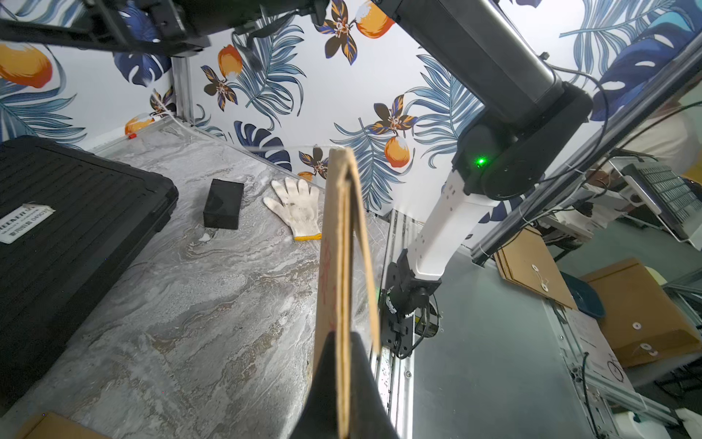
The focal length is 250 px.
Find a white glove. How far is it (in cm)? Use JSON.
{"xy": [298, 197], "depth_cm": 68.3}
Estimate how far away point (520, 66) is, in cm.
23.8
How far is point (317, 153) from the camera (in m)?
0.76
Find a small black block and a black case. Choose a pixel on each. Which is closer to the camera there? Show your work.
Small black block: at (220, 214), depth: about 52.3 cm
Black case: at (113, 202), depth: about 41.8 cm
Comparison: 41.8 < 52.3
Answer: black case
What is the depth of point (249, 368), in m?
0.39
